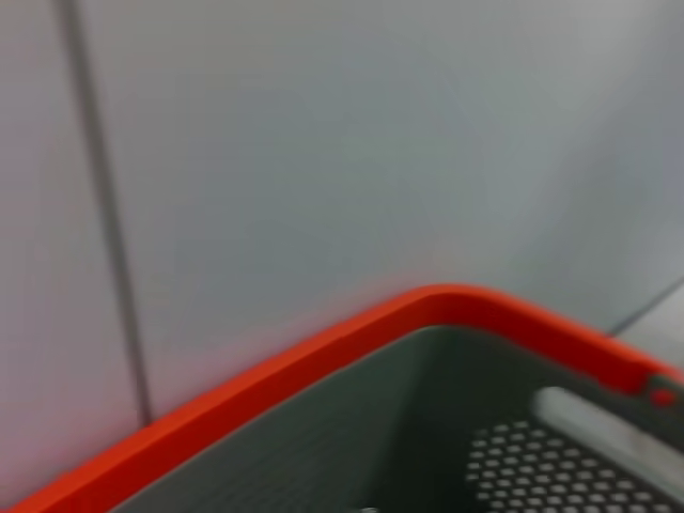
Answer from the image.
**Question:** Can you estimate how far pixel (533, 44) is from the orange-edged grey perforated wall @ (322, 354)? Use centimetres.
**Answer:** around 20.0 centimeters

**Question:** Depth to pixel (28, 482), please. Use centimetres.
**Answer:** around 25.6 centimeters

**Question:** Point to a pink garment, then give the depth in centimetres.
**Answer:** no pink garment in view

